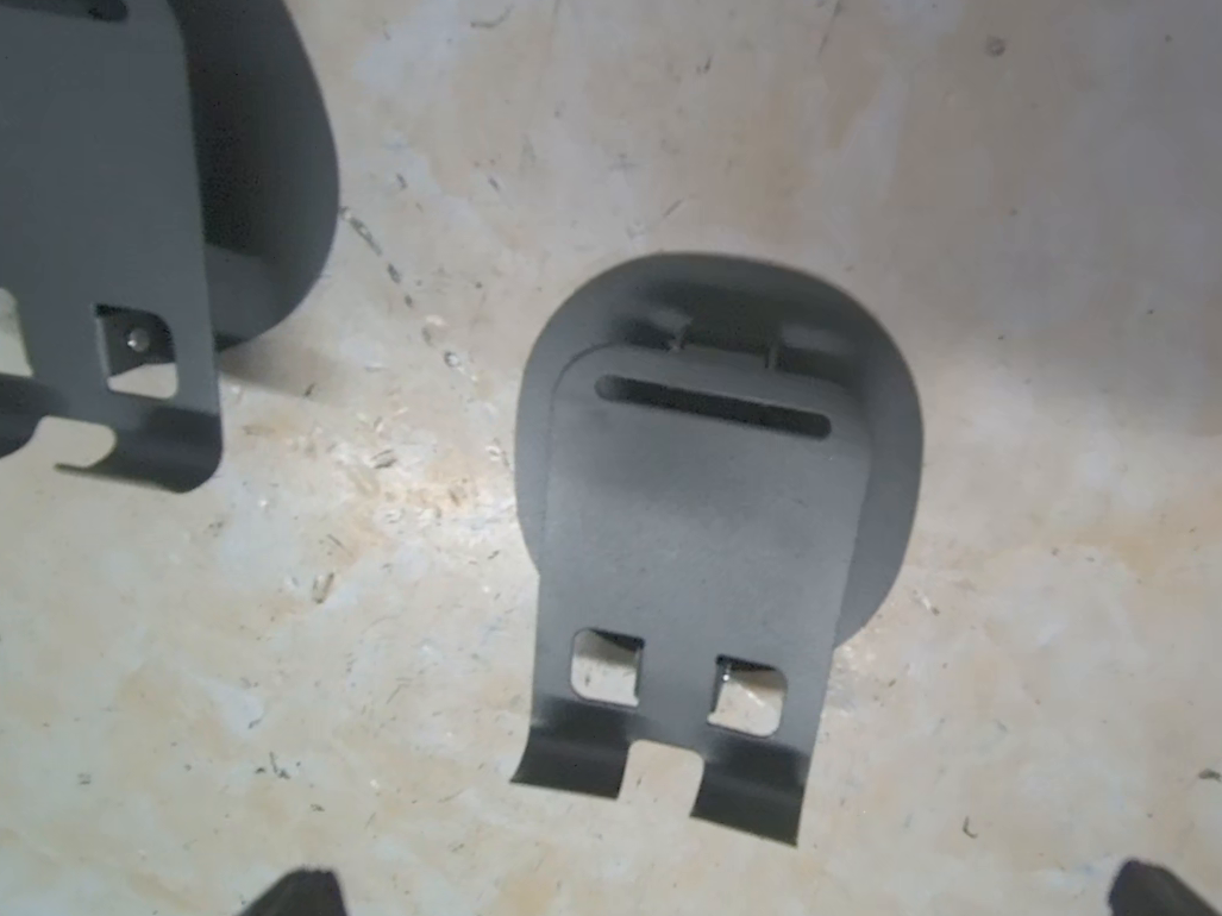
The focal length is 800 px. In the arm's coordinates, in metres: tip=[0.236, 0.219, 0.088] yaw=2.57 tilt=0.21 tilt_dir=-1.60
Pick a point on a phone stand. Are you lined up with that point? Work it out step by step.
Phone stand: pixel (700, 537)
Spot straight below the gripper: (770, 618)
Error right in the image ≈ -0.013 m
Error up in the image ≈ 0.015 m
Image right, in the arm's axes = (cos(yaw), sin(yaw)) = (cos(2.57), sin(2.57)) = (-0.841, 0.541)
Image up, in the arm's axes = (-sin(yaw), cos(yaw)) = (-0.541, -0.841)
Move = error right × image right + error up × image up = -0.013 × (-0.841, 0.541) + 0.015 × (-0.541, -0.841) = (0.003, -0.020) m
Goal = tip + move = (0.236, 0.219) + (0.003, -0.020) = (0.239, 0.199) m
Distance to move = √(0.003² + (-0.020)²) = 0.02022 m
Lined up (within 0.02 m)? 0.02022 ≥ 0.02, so no
